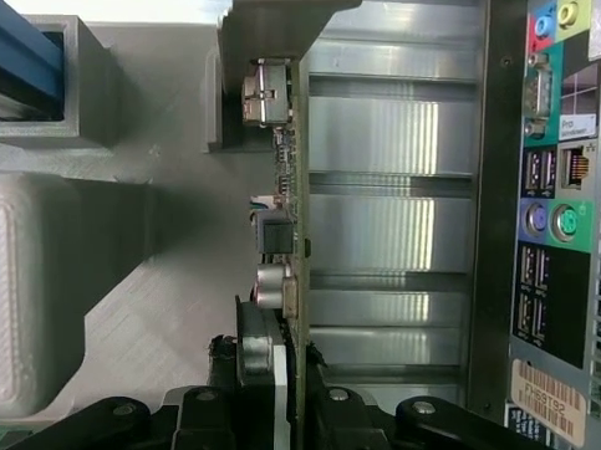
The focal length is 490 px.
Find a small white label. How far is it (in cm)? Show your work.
Location: (580, 128)
Edge pixels: (559, 128), (597, 126)
Span in pixels = √((597 − 559)² + (128 − 126)²) = 38 px
Physical span ≈ 1.3 cm
Depth = focal length × physical span ÷ span in pixels = 490 × 1.3 ÷ 38 = 16.8 cm
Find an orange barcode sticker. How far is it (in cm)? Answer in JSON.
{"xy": [548, 400], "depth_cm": 16.7}
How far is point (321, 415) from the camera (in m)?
0.099
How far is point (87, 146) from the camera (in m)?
0.178
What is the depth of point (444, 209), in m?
0.202
